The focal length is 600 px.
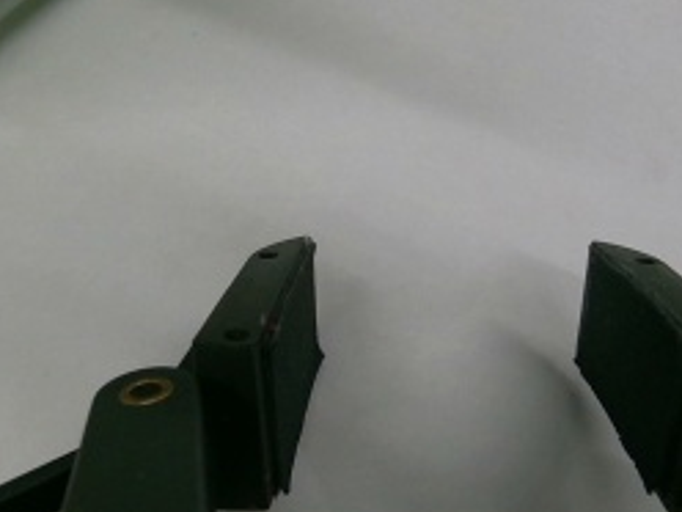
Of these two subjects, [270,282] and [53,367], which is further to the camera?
[53,367]

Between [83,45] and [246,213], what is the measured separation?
0.062 meters

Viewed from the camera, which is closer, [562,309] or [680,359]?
[680,359]

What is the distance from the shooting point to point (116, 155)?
130 millimetres

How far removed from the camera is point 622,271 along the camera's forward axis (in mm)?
79

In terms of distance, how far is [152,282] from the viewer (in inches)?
4.51

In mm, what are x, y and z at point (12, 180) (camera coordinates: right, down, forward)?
(-65, -15, 125)

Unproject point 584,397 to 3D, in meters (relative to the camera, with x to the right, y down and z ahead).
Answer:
(0.045, 0.026, 0.106)

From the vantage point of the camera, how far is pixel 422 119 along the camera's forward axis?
0.141 m

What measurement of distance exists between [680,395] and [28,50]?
150mm

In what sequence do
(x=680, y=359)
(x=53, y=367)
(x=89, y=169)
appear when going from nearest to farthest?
(x=680, y=359), (x=53, y=367), (x=89, y=169)

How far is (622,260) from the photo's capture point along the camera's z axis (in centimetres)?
8.3

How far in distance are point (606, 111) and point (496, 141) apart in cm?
3.3

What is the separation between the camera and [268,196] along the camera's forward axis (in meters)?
0.127

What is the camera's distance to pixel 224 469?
70mm

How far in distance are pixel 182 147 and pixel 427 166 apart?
5.3 cm

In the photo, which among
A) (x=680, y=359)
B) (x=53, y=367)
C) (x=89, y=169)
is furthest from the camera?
(x=89, y=169)

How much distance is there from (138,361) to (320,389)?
3.1cm

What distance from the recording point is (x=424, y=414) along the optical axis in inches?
4.04

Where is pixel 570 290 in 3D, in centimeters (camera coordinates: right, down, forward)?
(4.7, 0.7, 11.8)

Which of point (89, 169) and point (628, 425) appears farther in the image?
point (89, 169)

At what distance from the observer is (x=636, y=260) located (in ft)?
0.274

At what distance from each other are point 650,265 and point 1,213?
0.381ft
